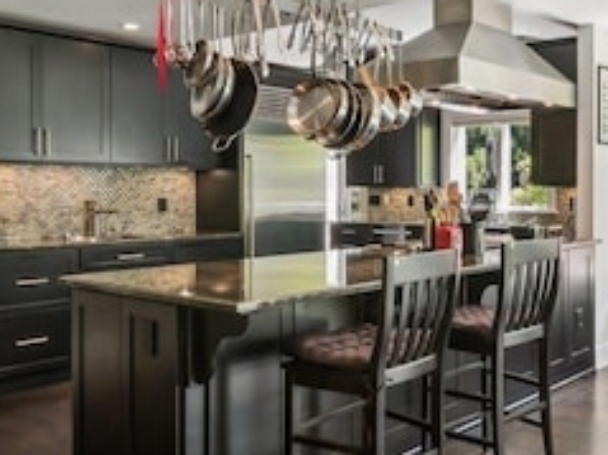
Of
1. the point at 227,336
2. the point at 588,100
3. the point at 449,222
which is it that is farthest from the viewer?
the point at 588,100

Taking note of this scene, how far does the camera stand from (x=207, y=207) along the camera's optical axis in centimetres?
685

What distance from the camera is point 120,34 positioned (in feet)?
19.6

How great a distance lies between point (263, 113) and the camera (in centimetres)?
675

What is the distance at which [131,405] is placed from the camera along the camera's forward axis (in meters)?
2.97

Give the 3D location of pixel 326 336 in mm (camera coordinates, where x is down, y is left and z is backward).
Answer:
(393, -94, -2952)

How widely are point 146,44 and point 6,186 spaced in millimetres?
1423

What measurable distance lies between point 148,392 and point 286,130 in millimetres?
4229

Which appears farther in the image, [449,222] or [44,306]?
[44,306]

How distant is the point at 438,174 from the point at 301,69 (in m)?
1.57

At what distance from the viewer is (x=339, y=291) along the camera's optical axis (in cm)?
277

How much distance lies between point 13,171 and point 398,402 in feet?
11.7

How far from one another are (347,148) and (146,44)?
2651mm

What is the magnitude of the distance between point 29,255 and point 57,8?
1.52m

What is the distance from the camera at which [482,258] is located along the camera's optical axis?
358cm

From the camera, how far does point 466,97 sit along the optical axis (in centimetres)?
469

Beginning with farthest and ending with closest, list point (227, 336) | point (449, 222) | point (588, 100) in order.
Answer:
point (588, 100) > point (449, 222) > point (227, 336)

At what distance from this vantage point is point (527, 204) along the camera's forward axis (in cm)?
673

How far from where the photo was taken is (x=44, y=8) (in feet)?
17.2

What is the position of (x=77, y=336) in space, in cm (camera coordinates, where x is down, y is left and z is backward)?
(41, 84, -325)

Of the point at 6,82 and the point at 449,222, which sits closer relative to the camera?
the point at 449,222

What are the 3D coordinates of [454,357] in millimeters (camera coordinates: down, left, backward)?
(612, -718, -3785)

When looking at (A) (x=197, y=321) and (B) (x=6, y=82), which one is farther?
(B) (x=6, y=82)
